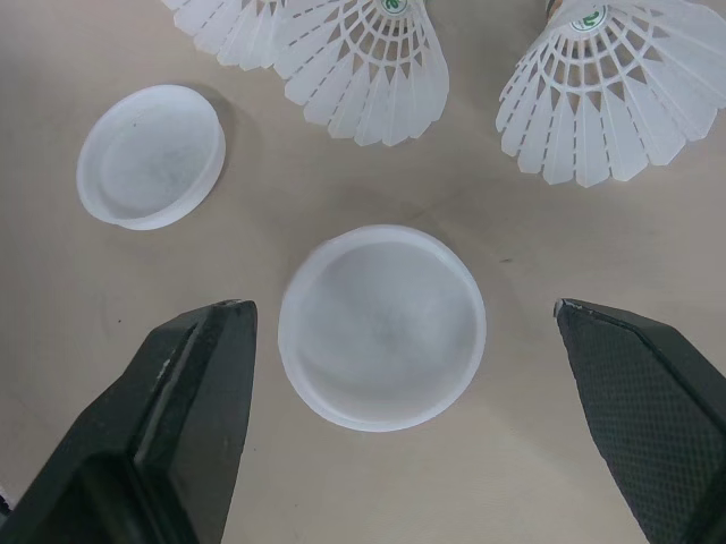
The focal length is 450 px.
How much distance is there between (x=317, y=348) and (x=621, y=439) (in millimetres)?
88

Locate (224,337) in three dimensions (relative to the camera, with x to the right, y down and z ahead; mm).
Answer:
(-24, 11, 75)

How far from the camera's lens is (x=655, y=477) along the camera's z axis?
0.07 metres

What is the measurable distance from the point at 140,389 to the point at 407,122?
5.35 inches

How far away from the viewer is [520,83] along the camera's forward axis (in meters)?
0.16

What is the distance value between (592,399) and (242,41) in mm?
195

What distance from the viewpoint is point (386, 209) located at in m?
0.16

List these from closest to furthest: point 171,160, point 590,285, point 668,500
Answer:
point 668,500 → point 590,285 → point 171,160

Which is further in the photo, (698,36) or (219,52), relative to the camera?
(219,52)

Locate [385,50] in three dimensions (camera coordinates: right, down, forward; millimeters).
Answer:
(8, -89, 179)

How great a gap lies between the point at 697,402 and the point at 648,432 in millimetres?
12

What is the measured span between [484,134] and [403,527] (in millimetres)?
129

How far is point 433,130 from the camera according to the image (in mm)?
163

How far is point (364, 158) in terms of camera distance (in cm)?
16.6

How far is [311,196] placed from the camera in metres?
0.17

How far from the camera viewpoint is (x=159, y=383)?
0.203 feet

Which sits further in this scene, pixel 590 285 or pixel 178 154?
pixel 178 154

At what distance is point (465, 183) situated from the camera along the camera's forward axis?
0.503 feet

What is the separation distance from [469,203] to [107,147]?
0.513 feet

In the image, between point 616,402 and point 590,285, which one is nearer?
point 616,402

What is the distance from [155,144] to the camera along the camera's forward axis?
18.8 centimetres

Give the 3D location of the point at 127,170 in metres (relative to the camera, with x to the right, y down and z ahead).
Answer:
(-0.099, -0.043, 0.187)

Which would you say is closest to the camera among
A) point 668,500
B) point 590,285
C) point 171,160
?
point 668,500
